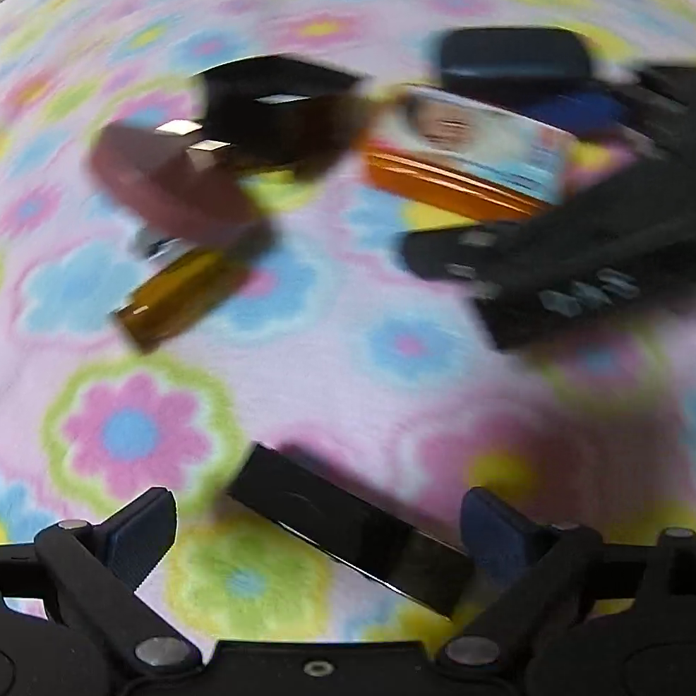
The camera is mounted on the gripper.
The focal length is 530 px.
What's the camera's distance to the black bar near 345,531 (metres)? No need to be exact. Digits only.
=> 0.15
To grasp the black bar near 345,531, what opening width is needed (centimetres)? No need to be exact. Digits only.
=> 2
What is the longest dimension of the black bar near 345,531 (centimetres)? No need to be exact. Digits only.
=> 8
